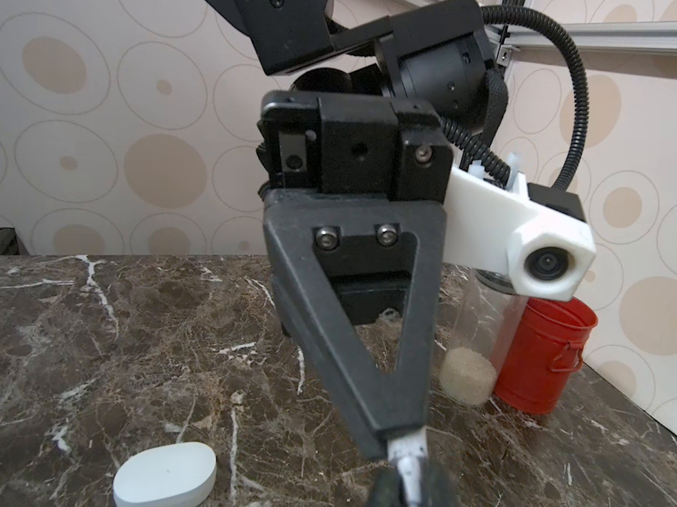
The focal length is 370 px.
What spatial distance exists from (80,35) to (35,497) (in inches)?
19.23

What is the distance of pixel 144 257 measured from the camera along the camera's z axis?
0.585 metres

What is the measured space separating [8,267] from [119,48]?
284mm

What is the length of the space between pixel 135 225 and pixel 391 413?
0.638 meters

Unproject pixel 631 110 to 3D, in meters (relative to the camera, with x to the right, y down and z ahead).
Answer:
(0.431, -0.198, 0.483)

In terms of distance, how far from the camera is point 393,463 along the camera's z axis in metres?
0.090

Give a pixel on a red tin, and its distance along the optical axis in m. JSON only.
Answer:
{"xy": [542, 357], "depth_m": 0.363}

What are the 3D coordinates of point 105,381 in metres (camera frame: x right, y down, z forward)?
(-0.204, 0.109, 0.376)

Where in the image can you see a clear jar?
[478,346]

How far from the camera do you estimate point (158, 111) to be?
59.4 centimetres

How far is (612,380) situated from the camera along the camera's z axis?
0.495 metres

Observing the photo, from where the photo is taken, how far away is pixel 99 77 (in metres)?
0.561

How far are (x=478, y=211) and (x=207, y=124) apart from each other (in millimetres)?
554

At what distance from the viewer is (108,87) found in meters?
0.567

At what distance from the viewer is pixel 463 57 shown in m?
0.191

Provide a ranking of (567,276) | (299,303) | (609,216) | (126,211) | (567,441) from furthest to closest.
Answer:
(126,211) → (609,216) → (567,441) → (567,276) → (299,303)

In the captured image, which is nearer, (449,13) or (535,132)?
(449,13)

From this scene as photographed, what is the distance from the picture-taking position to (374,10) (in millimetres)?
622

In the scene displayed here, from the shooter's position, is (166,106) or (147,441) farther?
(166,106)
